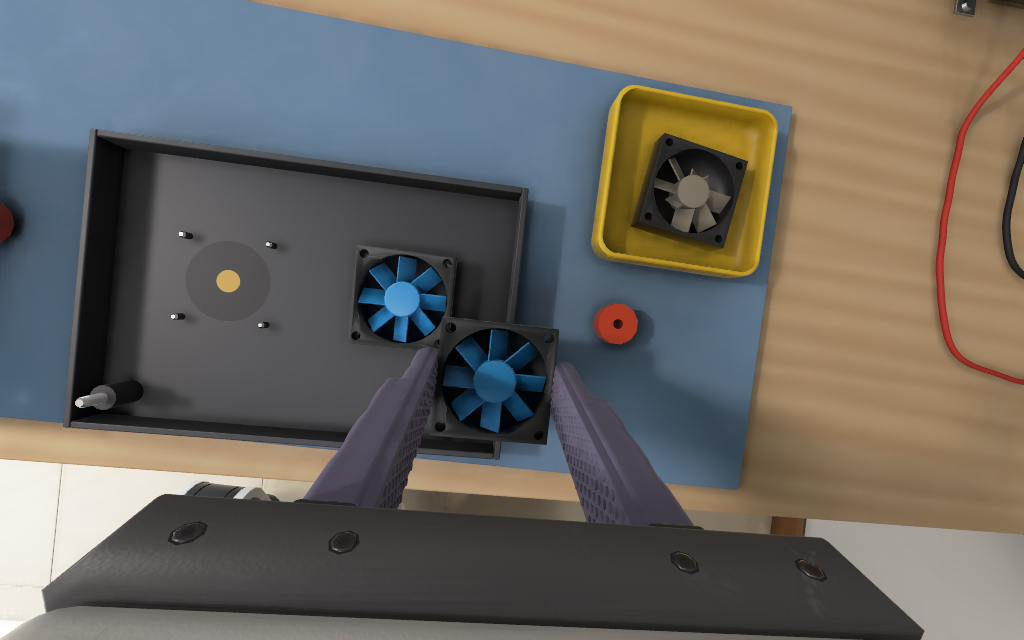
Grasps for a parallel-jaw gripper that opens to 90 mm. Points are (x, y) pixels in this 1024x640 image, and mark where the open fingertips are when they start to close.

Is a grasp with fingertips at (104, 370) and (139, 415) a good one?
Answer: Yes

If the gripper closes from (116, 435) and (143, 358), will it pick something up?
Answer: No

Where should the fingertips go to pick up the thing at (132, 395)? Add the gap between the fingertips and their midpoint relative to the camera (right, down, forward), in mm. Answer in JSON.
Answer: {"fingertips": [[101, 355], [142, 430]], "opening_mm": 51, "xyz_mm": [-233, 44, 229]}

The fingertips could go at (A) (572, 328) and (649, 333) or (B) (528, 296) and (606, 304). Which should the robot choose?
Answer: A

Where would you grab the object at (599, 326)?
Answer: [[607, 356], [614, 288]]

